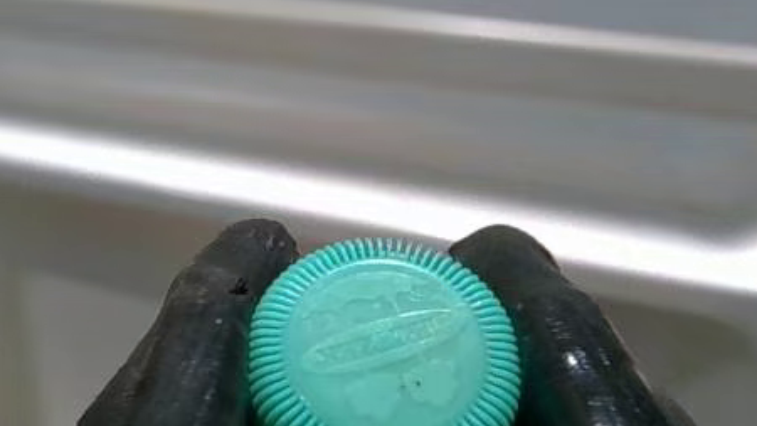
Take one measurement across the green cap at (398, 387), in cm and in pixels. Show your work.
True span ≈ 2.8 cm
Edges: (251, 387), (518, 387)
Span in pixels = 518 − 251 = 267 px
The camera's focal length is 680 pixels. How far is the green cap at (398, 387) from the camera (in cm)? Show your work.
Depth = focal length × true span ÷ span in pixels = 680 × 2.8 ÷ 267 = 7.1 cm
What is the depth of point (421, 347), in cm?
7.2
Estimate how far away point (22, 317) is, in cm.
31.4
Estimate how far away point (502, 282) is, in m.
0.082
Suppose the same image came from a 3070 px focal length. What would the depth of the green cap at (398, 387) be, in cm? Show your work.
Depth = focal length × true span ÷ span in pixels = 3070 × 2.8 ÷ 267 = 32.2 cm
